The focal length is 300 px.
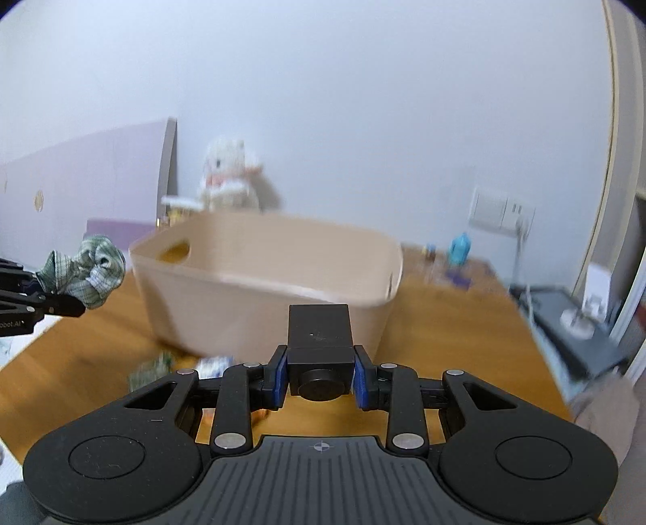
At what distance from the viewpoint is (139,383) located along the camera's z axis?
0.254 metres

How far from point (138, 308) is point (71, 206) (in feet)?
2.593

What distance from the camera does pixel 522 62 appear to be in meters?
0.446

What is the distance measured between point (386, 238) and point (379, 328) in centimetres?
16.9

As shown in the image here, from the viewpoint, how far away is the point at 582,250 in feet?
1.999

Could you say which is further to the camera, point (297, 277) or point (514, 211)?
point (514, 211)

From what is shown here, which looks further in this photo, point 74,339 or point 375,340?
point 74,339

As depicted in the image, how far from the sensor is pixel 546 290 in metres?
0.630

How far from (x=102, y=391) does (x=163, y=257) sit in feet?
0.663

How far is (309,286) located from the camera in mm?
463

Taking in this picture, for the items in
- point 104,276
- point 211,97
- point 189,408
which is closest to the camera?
point 189,408

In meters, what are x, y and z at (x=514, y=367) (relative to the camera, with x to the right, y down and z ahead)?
(0.264, 0.116, 0.343)

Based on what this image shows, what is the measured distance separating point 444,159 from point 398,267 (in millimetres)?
445

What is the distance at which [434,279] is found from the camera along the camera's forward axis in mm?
566

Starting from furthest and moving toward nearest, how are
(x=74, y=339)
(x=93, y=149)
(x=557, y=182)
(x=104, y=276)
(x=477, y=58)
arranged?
(x=93, y=149) > (x=557, y=182) > (x=477, y=58) > (x=74, y=339) > (x=104, y=276)

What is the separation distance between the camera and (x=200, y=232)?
0.432 metres

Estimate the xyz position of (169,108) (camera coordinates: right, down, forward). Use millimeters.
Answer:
(-434, -494, 666)

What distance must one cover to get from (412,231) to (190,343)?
57.2 centimetres

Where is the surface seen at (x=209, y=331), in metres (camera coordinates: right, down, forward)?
(-0.115, 0.049, 0.289)

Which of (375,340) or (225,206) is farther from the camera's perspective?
(225,206)

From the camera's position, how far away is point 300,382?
0.123 meters

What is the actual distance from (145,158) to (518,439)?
2.976 ft

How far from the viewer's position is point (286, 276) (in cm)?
46.6
